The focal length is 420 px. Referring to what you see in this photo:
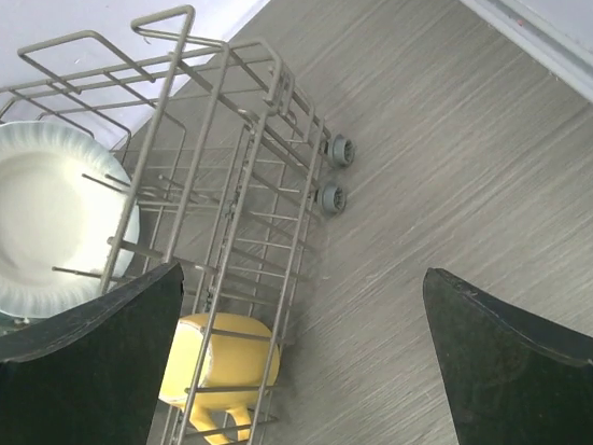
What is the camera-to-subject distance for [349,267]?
0.413 meters

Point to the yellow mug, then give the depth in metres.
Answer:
(221,373), 0.312 metres

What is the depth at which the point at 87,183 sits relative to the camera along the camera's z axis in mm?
499

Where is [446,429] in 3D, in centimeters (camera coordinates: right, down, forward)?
(12.1, 16.7, 33.2)

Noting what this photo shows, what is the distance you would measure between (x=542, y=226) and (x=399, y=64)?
22.7 centimetres

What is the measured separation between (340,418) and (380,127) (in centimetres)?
28.8

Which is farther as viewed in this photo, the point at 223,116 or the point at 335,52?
the point at 223,116

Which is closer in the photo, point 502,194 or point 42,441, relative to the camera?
point 42,441

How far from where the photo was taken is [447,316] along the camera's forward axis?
12.4 cm

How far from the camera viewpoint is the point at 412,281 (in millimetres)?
380

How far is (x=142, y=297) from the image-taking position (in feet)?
0.380

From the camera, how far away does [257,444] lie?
400 millimetres

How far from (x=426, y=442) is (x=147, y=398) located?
0.293 m

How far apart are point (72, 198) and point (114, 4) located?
26.2 centimetres

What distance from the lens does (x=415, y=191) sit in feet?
1.321

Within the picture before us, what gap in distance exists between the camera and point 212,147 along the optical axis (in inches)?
21.48

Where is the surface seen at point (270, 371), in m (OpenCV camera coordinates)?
(-0.022, 0.128, 0.363)

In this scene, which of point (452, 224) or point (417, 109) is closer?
point (452, 224)
